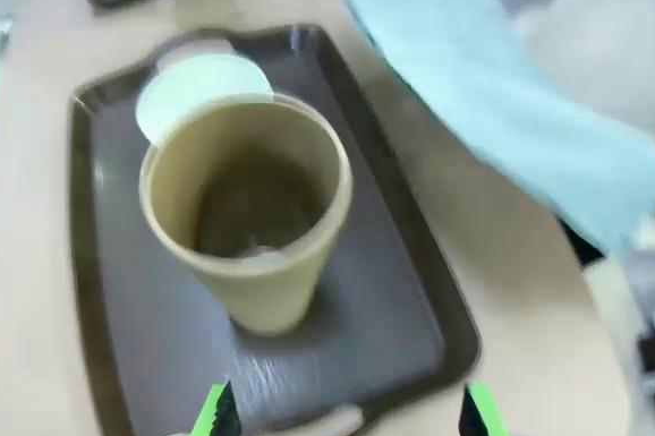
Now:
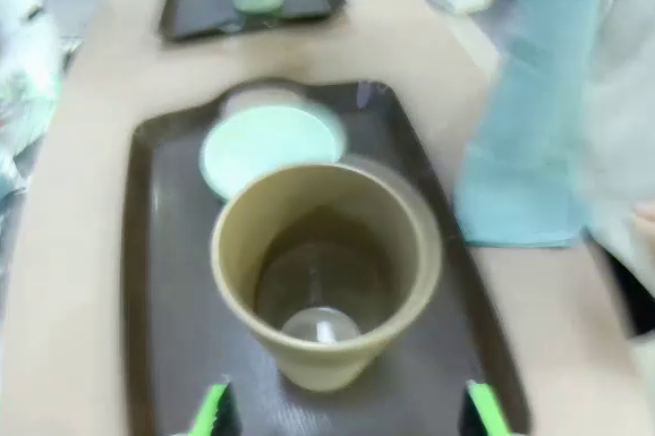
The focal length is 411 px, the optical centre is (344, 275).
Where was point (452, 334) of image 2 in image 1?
[397, 265]
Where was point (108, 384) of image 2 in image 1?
[69, 352]
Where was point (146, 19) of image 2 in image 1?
out of view
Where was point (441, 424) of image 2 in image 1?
[393, 354]
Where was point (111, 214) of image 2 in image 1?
[56, 184]
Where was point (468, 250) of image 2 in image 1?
[407, 182]
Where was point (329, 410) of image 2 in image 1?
[283, 354]
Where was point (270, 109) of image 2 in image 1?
[201, 61]
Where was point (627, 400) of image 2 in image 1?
[581, 322]
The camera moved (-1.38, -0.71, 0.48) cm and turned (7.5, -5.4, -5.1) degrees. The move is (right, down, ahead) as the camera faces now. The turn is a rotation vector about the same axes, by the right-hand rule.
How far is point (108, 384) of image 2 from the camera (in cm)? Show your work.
In image 1: (69, 352)
Lens distortion: too large to triangulate
Depth ~ 28.7 cm
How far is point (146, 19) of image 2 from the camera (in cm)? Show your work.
In image 1: out of view, so can't triangulate
Depth ~ 51.8 cm
